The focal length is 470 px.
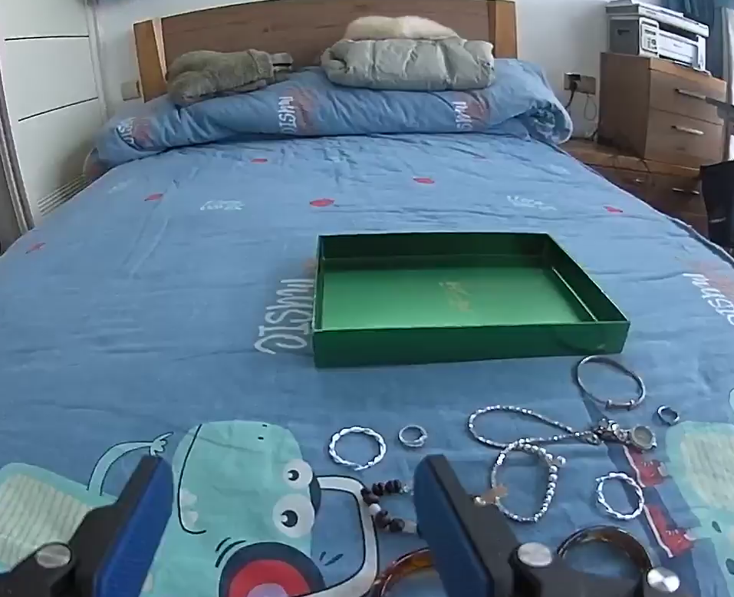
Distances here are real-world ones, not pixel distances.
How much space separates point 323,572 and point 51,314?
475 mm

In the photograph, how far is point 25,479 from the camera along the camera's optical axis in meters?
0.280

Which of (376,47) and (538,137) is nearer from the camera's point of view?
(376,47)

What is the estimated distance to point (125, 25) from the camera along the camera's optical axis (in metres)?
1.590

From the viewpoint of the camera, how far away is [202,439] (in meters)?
0.327

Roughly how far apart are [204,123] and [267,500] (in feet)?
4.365

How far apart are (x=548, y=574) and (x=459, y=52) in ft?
5.126

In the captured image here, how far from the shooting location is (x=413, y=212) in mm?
758

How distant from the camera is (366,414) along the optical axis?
0.352m

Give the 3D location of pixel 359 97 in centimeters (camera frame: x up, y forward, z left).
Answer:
(62.2, 136.6, 0.7)

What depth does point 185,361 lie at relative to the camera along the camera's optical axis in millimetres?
409

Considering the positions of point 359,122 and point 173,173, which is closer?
point 173,173

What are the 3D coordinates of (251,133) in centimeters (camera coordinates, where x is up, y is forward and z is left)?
(52.0, 137.1, 34.4)

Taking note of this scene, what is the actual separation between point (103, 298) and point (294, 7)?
1.586 metres

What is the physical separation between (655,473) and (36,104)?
1826mm

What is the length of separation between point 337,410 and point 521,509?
0.522ft

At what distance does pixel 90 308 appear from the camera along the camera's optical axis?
0.504 m

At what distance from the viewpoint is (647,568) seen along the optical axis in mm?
221

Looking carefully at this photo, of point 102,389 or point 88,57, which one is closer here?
point 102,389

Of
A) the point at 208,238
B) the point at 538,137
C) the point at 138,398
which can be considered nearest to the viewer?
the point at 138,398

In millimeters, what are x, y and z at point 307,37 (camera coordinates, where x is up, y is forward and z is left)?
(1042, 1664, 200)

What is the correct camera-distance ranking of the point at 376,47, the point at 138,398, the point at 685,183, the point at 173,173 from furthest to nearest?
the point at 685,183 → the point at 376,47 → the point at 173,173 → the point at 138,398

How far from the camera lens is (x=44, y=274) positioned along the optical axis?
0.613 meters
